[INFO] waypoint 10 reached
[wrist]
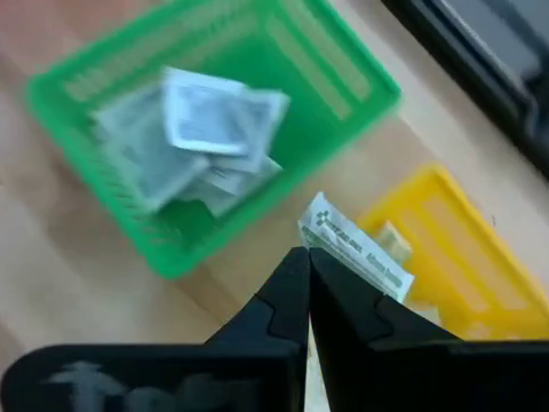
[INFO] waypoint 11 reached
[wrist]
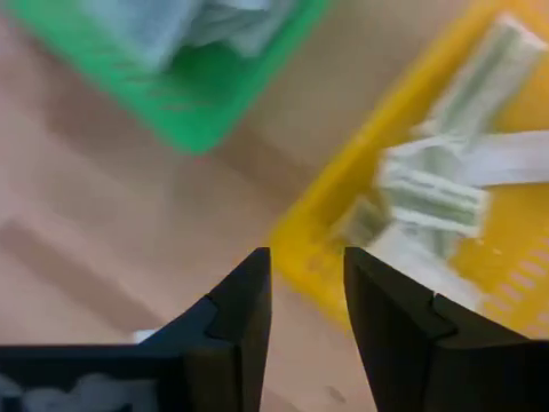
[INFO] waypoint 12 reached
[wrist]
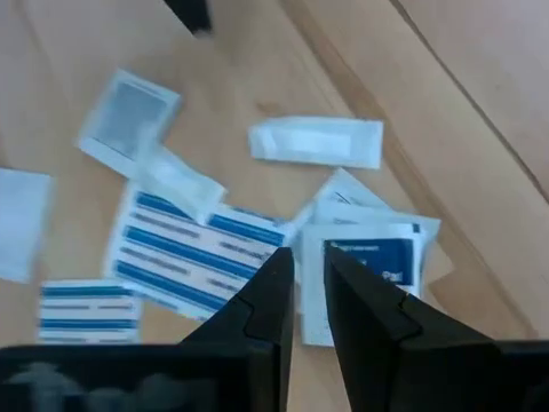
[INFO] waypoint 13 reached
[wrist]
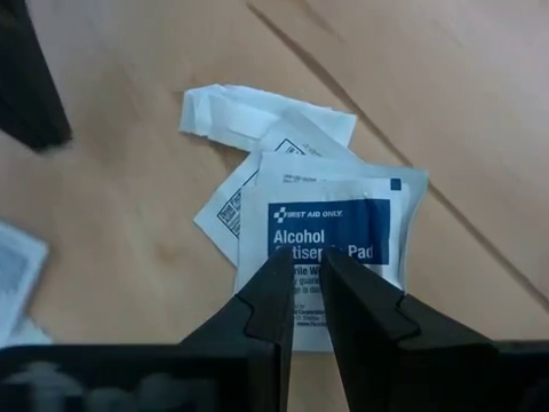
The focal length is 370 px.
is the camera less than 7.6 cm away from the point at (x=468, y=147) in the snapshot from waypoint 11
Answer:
no
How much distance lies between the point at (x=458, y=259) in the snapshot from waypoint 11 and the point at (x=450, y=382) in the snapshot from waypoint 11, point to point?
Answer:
approx. 12.8 cm
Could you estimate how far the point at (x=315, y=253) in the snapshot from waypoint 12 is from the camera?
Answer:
approx. 16.2 cm
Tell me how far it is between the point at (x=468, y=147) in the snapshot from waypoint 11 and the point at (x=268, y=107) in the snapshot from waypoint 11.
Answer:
approx. 8.8 cm
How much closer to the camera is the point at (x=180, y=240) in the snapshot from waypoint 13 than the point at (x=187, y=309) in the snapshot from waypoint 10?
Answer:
9.7 cm
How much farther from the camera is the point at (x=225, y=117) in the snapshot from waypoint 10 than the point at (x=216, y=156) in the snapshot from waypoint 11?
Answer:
4.0 cm
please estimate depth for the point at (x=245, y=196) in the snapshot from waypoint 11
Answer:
approx. 17.2 cm
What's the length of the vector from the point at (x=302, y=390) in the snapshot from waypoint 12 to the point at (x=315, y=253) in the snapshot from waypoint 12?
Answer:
approx. 5.8 cm
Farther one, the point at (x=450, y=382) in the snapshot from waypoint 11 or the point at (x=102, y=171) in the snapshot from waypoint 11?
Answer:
the point at (x=102, y=171) in the snapshot from waypoint 11
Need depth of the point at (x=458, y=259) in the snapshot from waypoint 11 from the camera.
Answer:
approx. 17.1 cm
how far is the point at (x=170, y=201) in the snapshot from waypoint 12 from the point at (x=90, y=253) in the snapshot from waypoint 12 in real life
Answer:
approx. 5.2 cm
